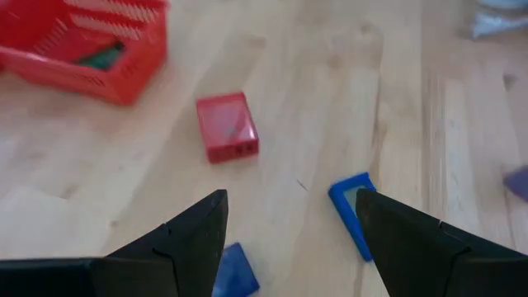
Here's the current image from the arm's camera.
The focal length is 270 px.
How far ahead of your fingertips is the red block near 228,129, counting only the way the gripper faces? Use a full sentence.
Along the gripper's pointing direction, the red block near 228,129 lies ahead of the fingertips by 12.2 cm.
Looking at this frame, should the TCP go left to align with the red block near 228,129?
yes
